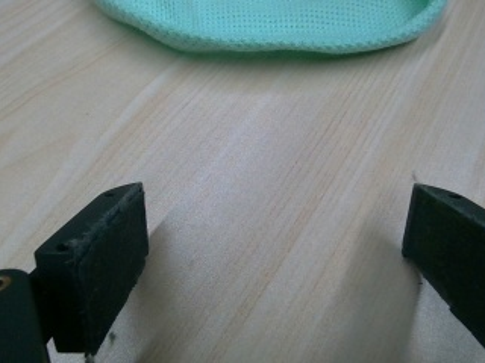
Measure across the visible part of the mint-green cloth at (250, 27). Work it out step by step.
Actual size ≈ 12.6 cm
Opposite edges: (138, 27), (428, 27)
Apparent size = 428 - 138 = 290 px
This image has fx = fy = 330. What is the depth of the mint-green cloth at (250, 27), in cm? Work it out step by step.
Distance = focal length × actual size / apparent size = 330 × 12.6 / 290 = 14.3 cm
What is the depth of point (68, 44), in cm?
14.6
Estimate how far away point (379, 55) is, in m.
0.14
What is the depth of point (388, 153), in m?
0.12
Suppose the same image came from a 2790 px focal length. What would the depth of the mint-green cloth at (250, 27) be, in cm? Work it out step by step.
Distance = focal length × actual size / apparent size = 2790 × 12.6 / 290 = 121.2 cm
